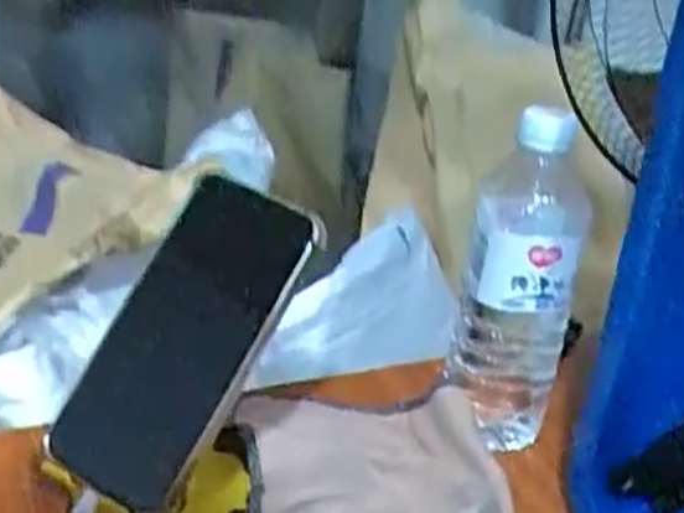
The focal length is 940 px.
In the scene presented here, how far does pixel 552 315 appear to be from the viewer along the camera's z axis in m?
0.56

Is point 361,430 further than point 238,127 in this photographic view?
No

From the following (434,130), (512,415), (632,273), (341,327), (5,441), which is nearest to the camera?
(632,273)

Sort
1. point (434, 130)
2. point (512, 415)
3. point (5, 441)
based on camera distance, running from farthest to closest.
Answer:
point (434, 130) → point (512, 415) → point (5, 441)

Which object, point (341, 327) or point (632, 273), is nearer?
point (632, 273)

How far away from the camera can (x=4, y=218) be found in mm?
1020

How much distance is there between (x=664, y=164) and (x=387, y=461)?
0.751 ft

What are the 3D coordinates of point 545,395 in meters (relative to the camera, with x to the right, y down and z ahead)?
(0.128, 0.087, 0.582)

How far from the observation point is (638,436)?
1.685 ft

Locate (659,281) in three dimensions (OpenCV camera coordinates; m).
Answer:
(0.164, 0.013, 0.477)

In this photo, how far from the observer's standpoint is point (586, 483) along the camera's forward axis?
1.677ft

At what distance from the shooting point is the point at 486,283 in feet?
1.78

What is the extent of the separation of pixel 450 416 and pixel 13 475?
25.5 cm

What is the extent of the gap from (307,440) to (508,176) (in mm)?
203

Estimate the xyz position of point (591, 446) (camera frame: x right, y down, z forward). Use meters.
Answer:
(0.137, 0.104, 0.509)

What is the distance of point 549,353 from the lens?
0.56 m

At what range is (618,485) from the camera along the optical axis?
0.51m

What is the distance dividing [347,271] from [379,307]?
0.04m

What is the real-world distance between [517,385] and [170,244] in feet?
0.77

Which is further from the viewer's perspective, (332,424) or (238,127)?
(238,127)

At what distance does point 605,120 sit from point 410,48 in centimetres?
40.9

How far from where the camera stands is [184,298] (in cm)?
50.2

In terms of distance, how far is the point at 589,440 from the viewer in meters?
0.51
